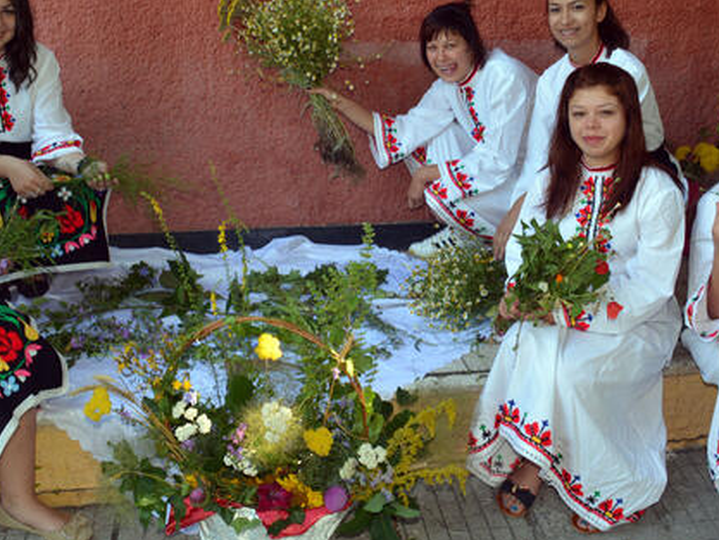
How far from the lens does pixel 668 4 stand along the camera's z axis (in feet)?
14.4

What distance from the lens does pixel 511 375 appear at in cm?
296

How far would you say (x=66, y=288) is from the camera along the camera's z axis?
3.90m

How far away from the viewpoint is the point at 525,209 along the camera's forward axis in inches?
125

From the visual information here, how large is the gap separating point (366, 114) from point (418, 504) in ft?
6.32

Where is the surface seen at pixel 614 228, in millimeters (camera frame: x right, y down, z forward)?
(863, -140, 2914)

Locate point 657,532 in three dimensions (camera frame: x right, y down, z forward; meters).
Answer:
(1.00, 0.88, 2.90)

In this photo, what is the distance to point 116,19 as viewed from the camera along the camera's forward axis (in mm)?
4000

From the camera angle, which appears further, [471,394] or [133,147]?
[133,147]

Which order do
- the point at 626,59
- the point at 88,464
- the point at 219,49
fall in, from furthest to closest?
1. the point at 219,49
2. the point at 626,59
3. the point at 88,464

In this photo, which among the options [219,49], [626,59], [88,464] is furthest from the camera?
[219,49]

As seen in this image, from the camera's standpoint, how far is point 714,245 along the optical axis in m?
2.77

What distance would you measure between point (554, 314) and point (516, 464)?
59 cm

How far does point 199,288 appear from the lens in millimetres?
3791

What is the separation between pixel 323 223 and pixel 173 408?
218 cm

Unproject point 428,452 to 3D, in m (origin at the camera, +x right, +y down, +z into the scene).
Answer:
(0.21, 0.57, 2.68)

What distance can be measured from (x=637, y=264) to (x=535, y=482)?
82cm

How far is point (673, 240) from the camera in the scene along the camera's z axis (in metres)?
2.84

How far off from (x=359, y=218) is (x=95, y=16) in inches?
65.0

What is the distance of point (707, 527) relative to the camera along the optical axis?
2936 millimetres

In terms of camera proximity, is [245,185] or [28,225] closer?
[28,225]

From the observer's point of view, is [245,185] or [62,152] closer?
[62,152]

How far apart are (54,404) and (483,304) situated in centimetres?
176
